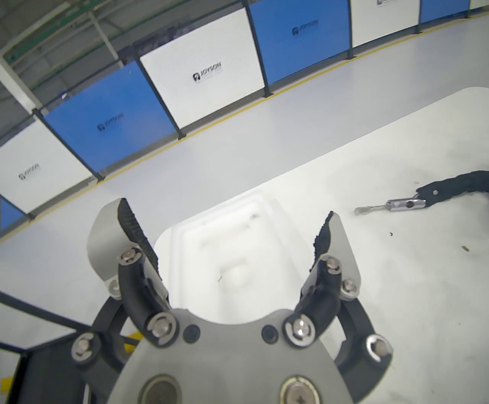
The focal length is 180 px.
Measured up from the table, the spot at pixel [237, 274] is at 31 mm.
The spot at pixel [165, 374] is 225 mm above the table.
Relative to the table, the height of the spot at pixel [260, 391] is 216 mm.
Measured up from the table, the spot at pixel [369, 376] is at 193 mm.
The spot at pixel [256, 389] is 216 mm above the table.
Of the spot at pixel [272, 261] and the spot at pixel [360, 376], the spot at pixel [272, 261] is lower.
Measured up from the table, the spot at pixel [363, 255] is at 0 mm.
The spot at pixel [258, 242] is 34 mm above the table.
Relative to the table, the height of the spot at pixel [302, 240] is 0 mm.
